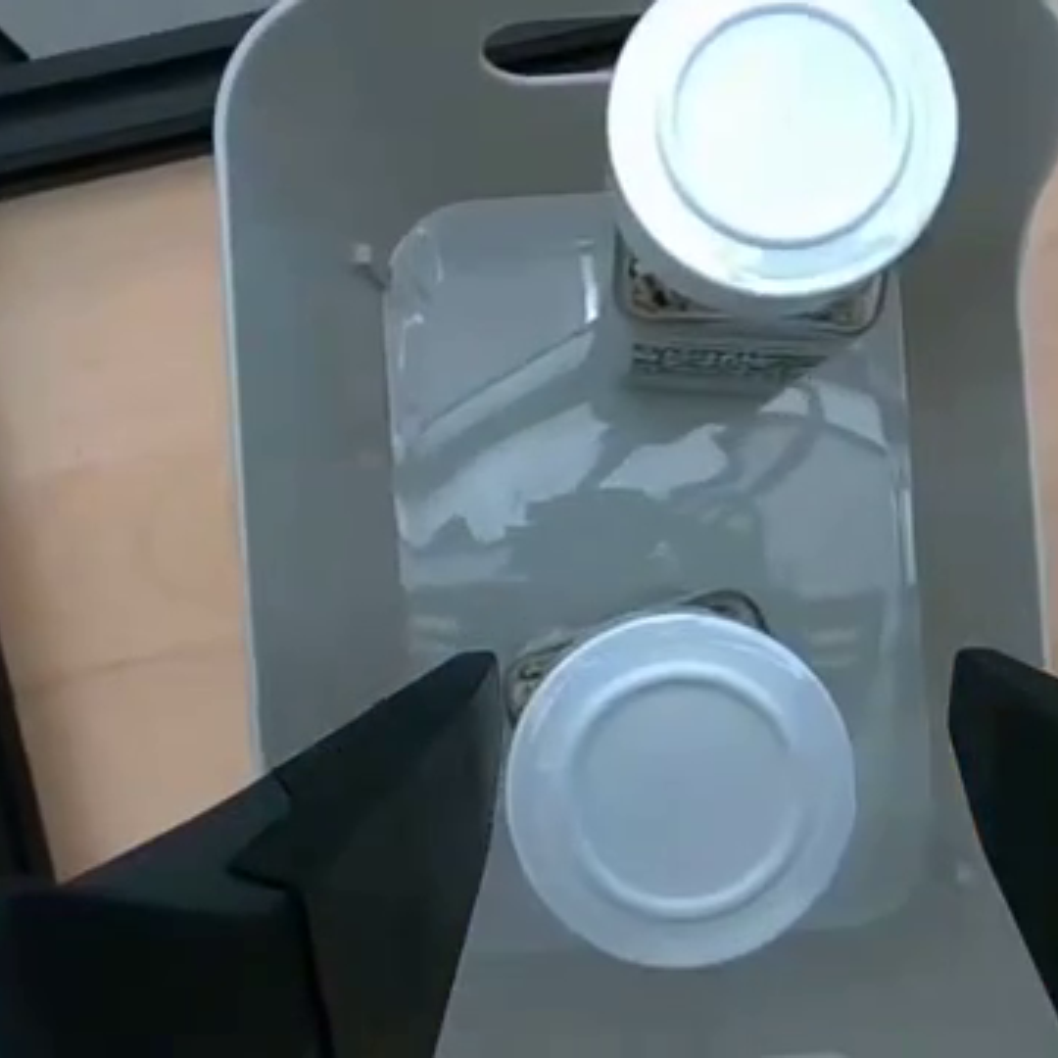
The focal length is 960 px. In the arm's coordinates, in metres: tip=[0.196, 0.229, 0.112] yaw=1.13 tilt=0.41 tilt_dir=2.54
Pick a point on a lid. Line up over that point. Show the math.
Lid: pixel (683, 759)
Going straight down, the gripper lands at: (708, 699)
Gap right in the picture ≈ -0.002 m
Gap up in the picture ≈ -0.007 m
Picture right, in the arm's axes = (cos(yaw), sin(yaw)) = (cos(1.13), sin(1.13)) = (0.427, 0.904)
Picture up, in the arm's axes = (-sin(yaw), cos(yaw)) = (-0.904, 0.427)
Move = gap right · picture right + gap up · picture up = -0.002 · (0.427, 0.904) + (-0.007) · (-0.904, 0.427) = (0.005, -0.005) m
Target = tip + move = (0.196, 0.229) + (0.005, -0.005) = (0.201, 0.224) m
Distance to move = √(0.005² + (-0.005)²) = 0.007 m
Lined up before the move (within 0.02 m)? 0.007 < 0.02, so yes
